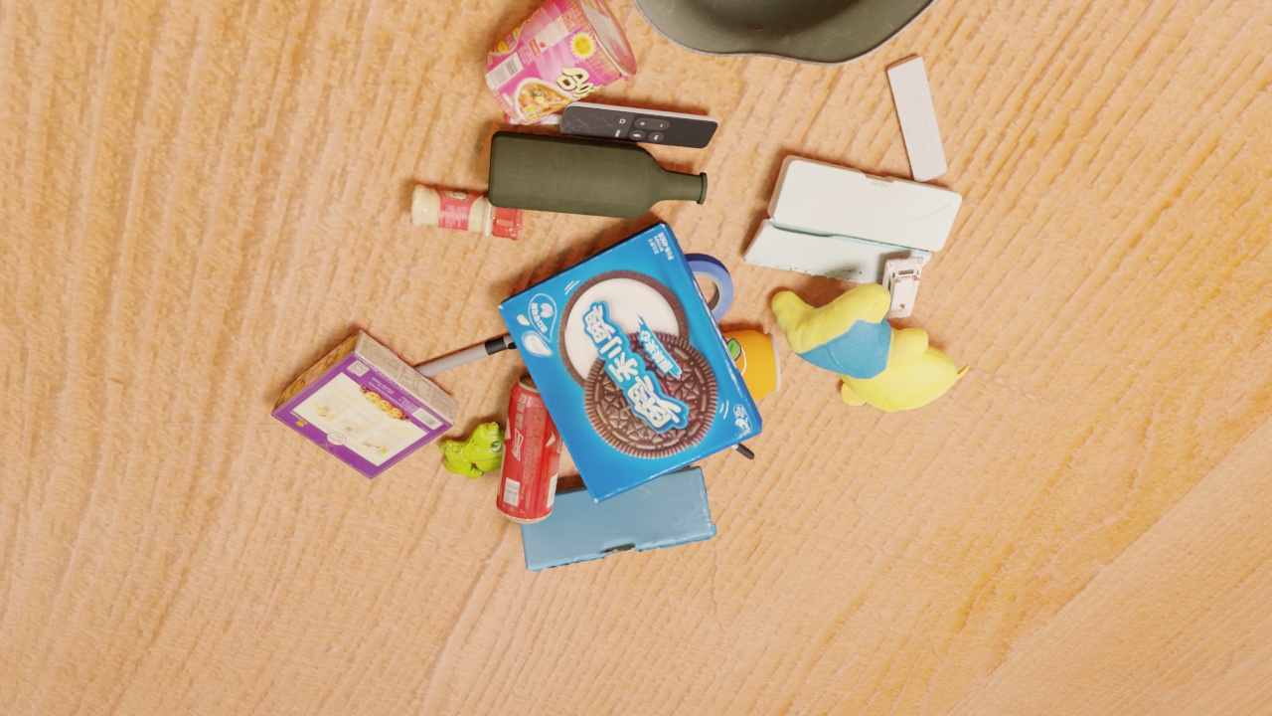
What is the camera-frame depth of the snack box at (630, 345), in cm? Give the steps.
Edges: (582, 261), (684, 467)
Real size parallel to the image plane ≈ 23.9 cm
Apparent size = sqrt((684 - 582)^2 + (467 - 261)^2) = 230 px
Focal length ≈ 910 px
Distance = focal length * real size / apparent size = 910 * 23.9 / 230 = 94.6 cm
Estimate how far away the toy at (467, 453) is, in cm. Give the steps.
Edges: (443, 465), (503, 437)
Real size parallel to the image plane ≈ 7.9 cm
Apparent size = sqrt((503 - 443)^2 + (465 - 437)^2) = 66 px
Distance = focal length * real size / apparent size = 910 * 7.9 / 66 = 108.9 cm
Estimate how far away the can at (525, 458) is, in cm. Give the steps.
Edges: (532, 380), (514, 521)
Real size parallel to the image plane ≈ 16.4 cm
Apparent size = sqrt((532 - 514)^2 + (521 - 380)^2) = 142 px
Distance = focal length * real size / apparent size = 910 * 16.4 / 142 = 105.1 cm
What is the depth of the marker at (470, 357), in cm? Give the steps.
Edges: (417, 371), (512, 339)
Real size parallel to the image plane ≈ 11.1 cm
Apparent size = sqrt((512 - 417)^2 + (371 - 339)^2) = 100 px
Distance = focal length * real size / apparent size = 910 * 11.1 / 100 = 101.0 cm
